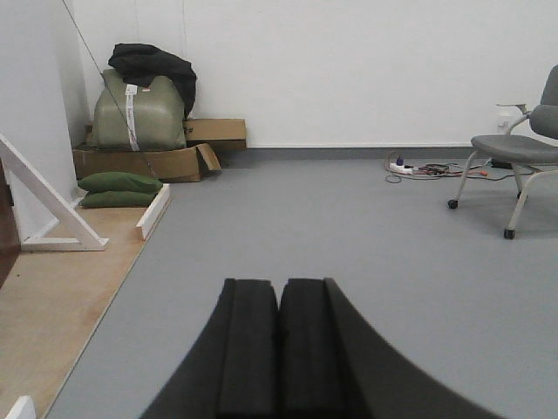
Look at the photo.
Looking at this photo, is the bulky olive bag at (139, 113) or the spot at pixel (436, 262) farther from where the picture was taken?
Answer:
the bulky olive bag at (139, 113)
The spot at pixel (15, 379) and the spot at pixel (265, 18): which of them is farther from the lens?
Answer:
the spot at pixel (265, 18)
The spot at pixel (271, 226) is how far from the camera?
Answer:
2.36 metres
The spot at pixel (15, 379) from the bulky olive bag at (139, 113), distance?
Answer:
1.93 metres
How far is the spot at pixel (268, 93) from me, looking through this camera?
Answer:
3.40 metres
